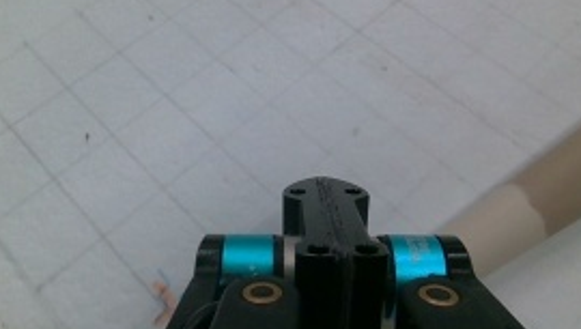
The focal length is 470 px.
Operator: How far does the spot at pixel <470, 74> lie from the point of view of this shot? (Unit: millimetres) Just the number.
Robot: 144
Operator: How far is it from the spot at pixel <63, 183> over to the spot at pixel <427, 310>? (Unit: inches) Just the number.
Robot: 4.0
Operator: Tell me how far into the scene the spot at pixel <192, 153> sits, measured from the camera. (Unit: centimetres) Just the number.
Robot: 13.0
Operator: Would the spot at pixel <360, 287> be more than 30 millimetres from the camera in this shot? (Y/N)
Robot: Y
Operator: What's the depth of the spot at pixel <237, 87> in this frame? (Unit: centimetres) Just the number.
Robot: 14.1
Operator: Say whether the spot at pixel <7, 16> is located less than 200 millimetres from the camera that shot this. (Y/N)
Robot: Y
